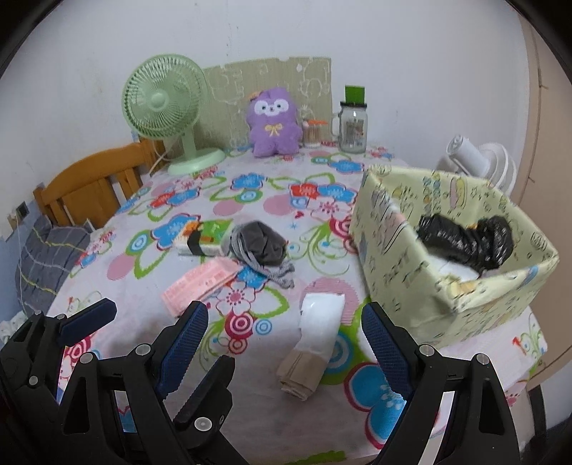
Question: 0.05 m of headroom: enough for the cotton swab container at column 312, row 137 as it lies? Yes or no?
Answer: no

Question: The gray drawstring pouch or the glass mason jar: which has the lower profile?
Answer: It's the gray drawstring pouch.

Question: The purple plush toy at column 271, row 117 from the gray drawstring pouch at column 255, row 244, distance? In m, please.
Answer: Around 0.427 m, point to point.

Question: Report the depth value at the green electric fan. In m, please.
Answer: About 0.338 m.

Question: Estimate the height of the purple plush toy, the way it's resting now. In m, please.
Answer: It stands 0.158 m high.

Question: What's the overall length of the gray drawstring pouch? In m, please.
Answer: I'd guess 0.076 m.

